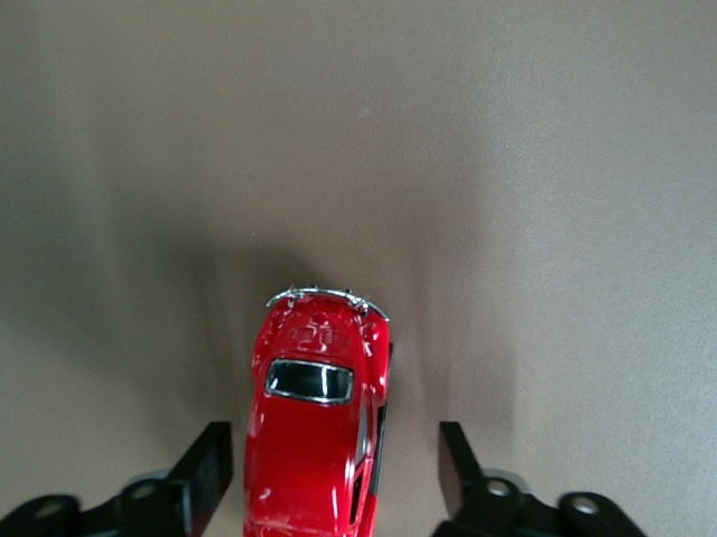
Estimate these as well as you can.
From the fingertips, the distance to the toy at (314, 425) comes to 4.7 centimeters.
